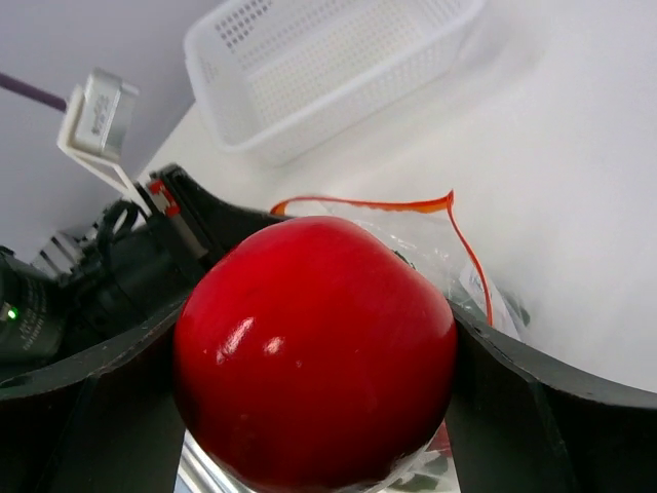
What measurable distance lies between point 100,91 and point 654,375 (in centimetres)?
46.0

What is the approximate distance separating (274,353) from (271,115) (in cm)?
56.2

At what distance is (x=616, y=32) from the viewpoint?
1.519 ft

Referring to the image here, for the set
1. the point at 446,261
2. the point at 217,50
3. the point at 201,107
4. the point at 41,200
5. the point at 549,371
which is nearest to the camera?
the point at 549,371

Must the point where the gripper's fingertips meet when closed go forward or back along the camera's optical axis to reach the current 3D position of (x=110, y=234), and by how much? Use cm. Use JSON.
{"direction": "forward", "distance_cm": 8.0}

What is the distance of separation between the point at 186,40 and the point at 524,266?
536mm

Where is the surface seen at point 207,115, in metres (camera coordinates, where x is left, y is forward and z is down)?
(0.151, 0.501, -0.168)

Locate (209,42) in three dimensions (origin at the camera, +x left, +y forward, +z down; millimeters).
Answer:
(174, 584, -304)

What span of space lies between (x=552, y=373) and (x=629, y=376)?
35.2 cm

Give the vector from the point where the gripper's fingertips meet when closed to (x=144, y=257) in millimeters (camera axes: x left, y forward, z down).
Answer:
(101, 78, -16)

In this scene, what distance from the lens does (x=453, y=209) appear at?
0.456 metres

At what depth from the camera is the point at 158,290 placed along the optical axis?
229 mm

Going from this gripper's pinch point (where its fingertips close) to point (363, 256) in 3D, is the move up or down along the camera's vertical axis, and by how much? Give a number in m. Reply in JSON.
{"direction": "up", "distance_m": 0.019}

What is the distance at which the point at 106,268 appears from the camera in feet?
0.735

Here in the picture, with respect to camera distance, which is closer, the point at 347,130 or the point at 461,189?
the point at 461,189

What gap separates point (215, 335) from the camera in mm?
91

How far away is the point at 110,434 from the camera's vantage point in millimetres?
81

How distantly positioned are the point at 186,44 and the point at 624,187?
57.5 cm

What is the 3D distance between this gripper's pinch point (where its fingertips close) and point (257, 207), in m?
0.423

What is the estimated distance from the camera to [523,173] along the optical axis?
44.2 centimetres

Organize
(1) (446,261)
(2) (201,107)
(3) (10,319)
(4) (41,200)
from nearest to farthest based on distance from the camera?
(3) (10,319), (1) (446,261), (2) (201,107), (4) (41,200)

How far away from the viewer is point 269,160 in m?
0.530

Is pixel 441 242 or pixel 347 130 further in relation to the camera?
pixel 347 130

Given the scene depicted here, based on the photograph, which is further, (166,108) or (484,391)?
(166,108)

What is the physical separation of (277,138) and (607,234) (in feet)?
1.194

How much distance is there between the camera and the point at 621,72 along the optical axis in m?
0.444

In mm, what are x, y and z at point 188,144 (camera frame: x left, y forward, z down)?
(226, 647, -171)
